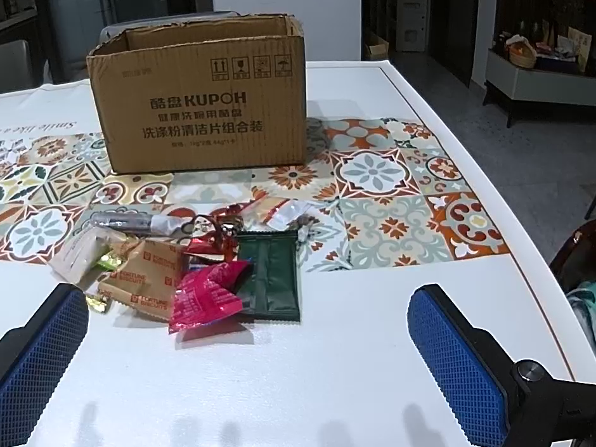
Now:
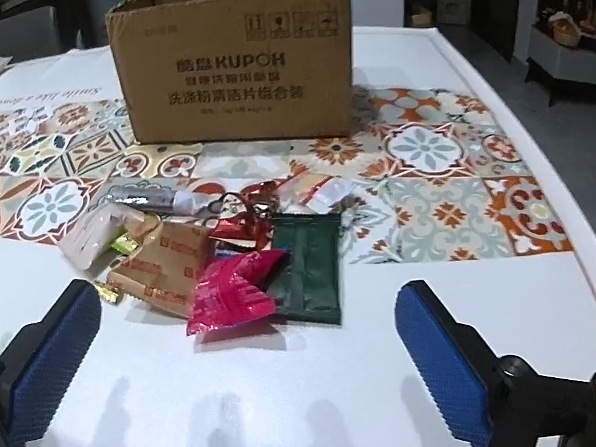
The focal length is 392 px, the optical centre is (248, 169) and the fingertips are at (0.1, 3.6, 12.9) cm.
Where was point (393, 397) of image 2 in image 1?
[351, 382]
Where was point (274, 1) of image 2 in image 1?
[237, 46]
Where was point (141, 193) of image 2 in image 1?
[121, 217]
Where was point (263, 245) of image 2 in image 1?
[230, 258]
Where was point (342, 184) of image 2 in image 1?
[297, 206]
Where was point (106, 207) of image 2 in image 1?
[91, 229]
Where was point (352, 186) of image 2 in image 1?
[307, 206]
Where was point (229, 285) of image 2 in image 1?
[204, 290]
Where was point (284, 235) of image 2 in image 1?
[248, 249]
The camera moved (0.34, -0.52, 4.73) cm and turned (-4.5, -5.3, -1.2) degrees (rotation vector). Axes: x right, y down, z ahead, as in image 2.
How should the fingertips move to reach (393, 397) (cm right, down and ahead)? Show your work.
Same point in image 1: (351, 382)
Lens distortion: too large to triangulate
Estimated depth ≈ 18.1 cm
Right of the camera ≈ 8.1 cm
Down from the camera ≈ 12.7 cm
Offset = (right, down, depth) - fingertips = (8.1, 12.7, 18.1) - (0.1, 3.6, 12.9) = (8.0, 9.1, 5.2) cm
Would the fingertips close on that exact spot? no
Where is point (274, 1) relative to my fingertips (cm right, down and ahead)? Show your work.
Same point in image 1: (237, 46)
Lens distortion: too large to triangulate
Estimated depth ≈ 31.4 cm
Right of the camera ≈ 2.3 cm
Down from the camera ≈ -14.5 cm
Offset = (right, down, depth) - fingertips = (2.3, -14.5, 31.4) - (0.1, 3.6, 12.9) = (2.2, -18.1, 18.5) cm
Would the fingertips close on that exact spot? no
